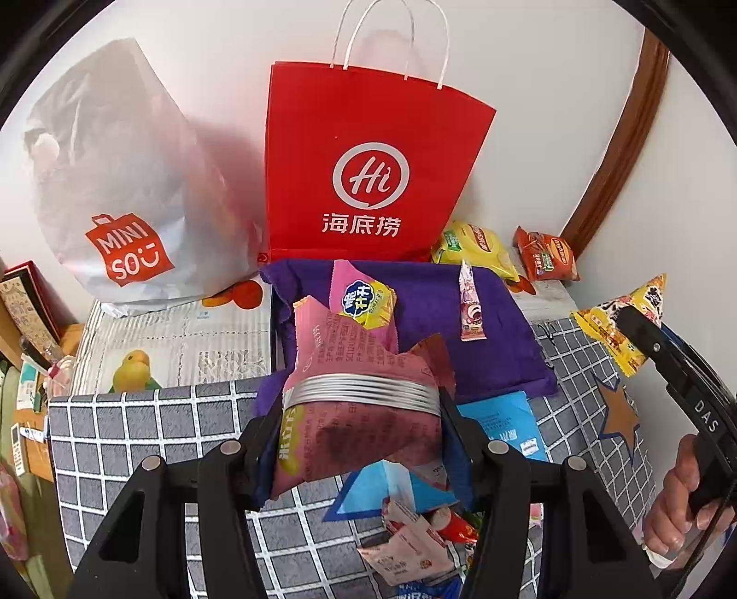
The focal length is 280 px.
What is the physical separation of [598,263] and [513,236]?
0.830 feet

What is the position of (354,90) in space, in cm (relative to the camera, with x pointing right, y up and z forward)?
(-0.7, 20.2, 18.9)

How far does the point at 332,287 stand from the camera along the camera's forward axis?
0.310 m

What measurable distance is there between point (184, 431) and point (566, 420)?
46.5cm

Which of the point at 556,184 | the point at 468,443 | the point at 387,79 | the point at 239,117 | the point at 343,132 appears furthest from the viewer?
the point at 556,184

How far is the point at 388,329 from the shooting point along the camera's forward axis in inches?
11.47

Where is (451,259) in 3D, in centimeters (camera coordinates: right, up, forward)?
(13.5, 9.2, 40.9)

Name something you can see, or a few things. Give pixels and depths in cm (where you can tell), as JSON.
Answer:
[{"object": "checked cover", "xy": [138, 437], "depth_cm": 19.5}, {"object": "purple cloth", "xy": [483, 331], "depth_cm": 36.7}, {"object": "red paper bag", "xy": [368, 184], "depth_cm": 28.0}, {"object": "white plastic bag", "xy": [115, 184]}, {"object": "pink stick packet", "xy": [470, 304], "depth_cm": 36.1}, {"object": "maroon snack pack", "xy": [359, 414], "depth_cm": 7.8}]

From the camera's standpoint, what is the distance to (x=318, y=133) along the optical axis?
22.0 centimetres

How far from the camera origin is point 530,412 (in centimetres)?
24.4

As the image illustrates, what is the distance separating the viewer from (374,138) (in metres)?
0.235

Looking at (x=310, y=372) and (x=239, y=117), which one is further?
(x=239, y=117)

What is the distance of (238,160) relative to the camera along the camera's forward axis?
30.3 centimetres

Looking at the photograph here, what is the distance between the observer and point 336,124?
0.708 feet

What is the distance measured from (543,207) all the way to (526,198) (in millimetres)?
69

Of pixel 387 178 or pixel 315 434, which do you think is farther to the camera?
pixel 387 178

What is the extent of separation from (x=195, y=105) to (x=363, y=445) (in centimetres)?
38.1

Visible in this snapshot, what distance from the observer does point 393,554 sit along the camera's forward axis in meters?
0.159
